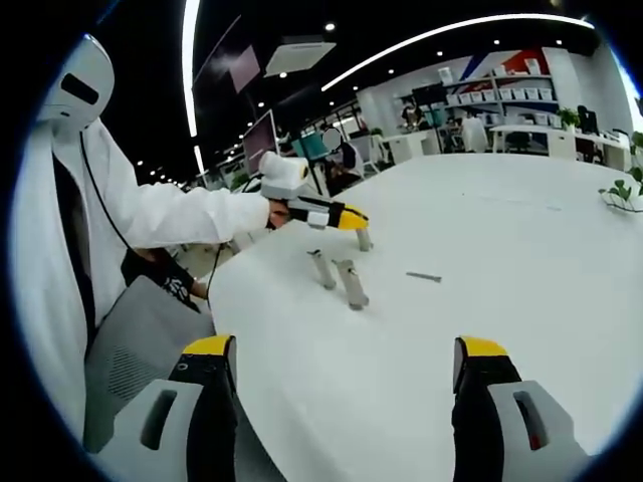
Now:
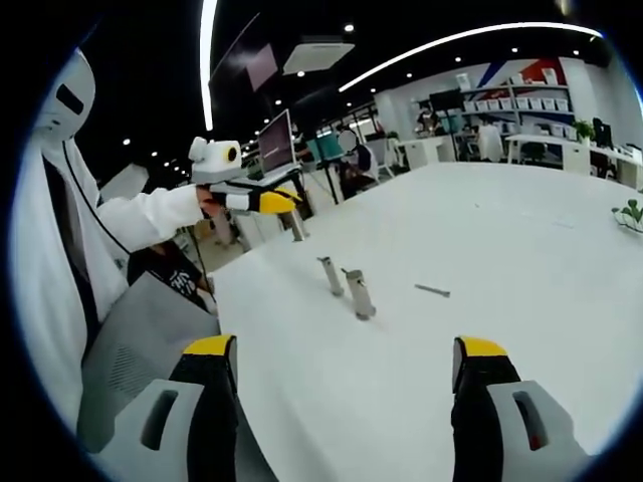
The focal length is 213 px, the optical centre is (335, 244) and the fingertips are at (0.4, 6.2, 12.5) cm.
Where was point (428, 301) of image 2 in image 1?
[421, 288]
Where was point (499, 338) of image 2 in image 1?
[495, 331]
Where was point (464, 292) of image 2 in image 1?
[456, 277]
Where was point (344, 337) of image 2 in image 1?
[337, 329]
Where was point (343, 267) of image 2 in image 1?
[333, 258]
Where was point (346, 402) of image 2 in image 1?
[345, 393]
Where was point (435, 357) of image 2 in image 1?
[431, 345]
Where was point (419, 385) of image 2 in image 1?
[417, 372]
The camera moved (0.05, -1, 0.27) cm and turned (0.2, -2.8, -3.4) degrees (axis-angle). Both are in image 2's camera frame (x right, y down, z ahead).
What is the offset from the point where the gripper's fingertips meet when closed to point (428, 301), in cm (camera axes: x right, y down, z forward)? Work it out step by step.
Match in image 1: (421, 288)
Lens distortion: small
Corrected for the turn = (421, 288) rotated by (-0.2, 2.8, 3.4) degrees = (431, 295)
Parallax in y = 295 − 301 = -6 px, too small to triangulate
Depth by eye ≈ 24.5 cm
Right of the camera ≈ 11.8 cm
Down from the camera ≈ 7.2 cm
Offset = (right, down, depth) − fingertips = (11.8, 7.2, 24.5) − (0.4, 6.2, 12.5) = (11.4, 1.0, 12.0) cm
Between the fingers? no
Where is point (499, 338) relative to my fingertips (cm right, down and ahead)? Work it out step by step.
Match in image 1: (495, 331)
Lens distortion: too large to triangulate
Depth by eye ≈ 15.5 cm
Right of the camera ≈ 17.0 cm
Down from the camera ≈ 9.8 cm
Offset = (right, down, depth) − fingertips = (17.0, 9.8, 15.5) − (0.4, 6.2, 12.5) = (16.6, 3.6, 3.0) cm
Between the fingers? no
